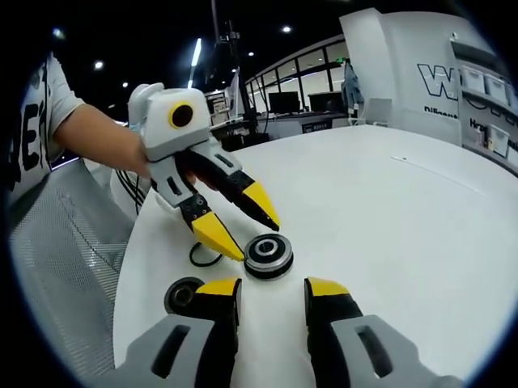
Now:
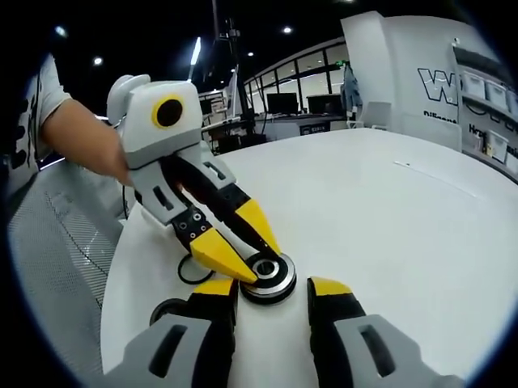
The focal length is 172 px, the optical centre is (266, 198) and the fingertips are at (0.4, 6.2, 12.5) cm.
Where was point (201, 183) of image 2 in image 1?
[213, 170]
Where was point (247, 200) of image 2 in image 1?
[252, 183]
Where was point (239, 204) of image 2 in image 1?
[245, 186]
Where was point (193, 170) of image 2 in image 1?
[205, 160]
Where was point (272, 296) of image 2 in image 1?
[270, 270]
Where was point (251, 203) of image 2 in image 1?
[255, 185]
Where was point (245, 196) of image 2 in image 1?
[250, 179]
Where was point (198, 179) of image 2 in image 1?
[211, 168]
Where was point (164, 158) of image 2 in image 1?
[178, 153]
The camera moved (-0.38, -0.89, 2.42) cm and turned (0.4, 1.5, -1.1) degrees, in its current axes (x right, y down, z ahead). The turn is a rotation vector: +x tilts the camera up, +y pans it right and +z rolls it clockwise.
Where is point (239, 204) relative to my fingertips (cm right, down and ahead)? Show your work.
Same point in image 1: (245, 186)
Lens distortion: too large to triangulate
Depth ≈ 13.1 cm
Right of the camera = (x − centre x) × depth ÷ focal length = (239 − 266) × 13.1 ÷ 172 = -2.1 cm
Down from the camera = (y − centre y) × depth ÷ focal length = (204 − 198) × 13.1 ÷ 172 = 0.5 cm
From the fingertips = (right, down, depth) − fingertips = (-2.1, 0.5, 13.1) − (0.4, 6.2, 12.5) = (-2.5, -5.7, 0.6) cm
Between the fingers? no
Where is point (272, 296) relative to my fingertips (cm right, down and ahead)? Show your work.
Same point in image 1: (270, 270)
Lens distortion: too large to triangulate
Depth ≈ 10.2 cm
Right of the camera ≈ 0.4 cm
Down from the camera ≈ 6.6 cm
From the fingertips = (right, down, depth) − fingertips = (0.4, 6.6, 10.2) − (0.4, 6.2, 12.5) = (0.0, 0.4, -2.3) cm
Between the fingers? yes
